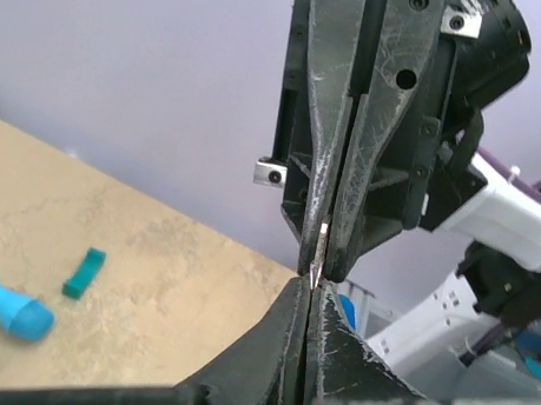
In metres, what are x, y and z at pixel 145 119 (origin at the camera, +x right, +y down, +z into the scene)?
(-0.205, -0.139, 0.885)

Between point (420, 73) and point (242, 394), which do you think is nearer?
point (242, 394)

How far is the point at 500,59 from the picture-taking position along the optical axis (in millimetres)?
268

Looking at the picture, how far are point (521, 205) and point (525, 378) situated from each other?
2.349 feet

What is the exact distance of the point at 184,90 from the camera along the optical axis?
2.728 feet

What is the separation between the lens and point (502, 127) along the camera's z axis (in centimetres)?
69.4

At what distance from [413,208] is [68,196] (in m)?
0.76

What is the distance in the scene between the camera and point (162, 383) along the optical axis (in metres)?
0.70

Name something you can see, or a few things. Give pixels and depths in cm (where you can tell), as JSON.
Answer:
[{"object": "thin silvery key", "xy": [321, 240], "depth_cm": 14.9}, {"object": "blue tag", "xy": [347, 309]}]

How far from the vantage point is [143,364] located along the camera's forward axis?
709mm

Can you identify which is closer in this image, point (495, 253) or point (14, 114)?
point (495, 253)

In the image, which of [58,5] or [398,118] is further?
[58,5]

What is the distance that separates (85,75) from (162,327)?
1.411 ft

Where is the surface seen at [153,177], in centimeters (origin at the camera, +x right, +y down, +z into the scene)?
(-20.4, -4.5, 94.5)

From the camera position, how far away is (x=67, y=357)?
0.68m

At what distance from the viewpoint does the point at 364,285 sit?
3.130 feet

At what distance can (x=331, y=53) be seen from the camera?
7.45 inches

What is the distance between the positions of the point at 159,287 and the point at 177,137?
0.25 meters
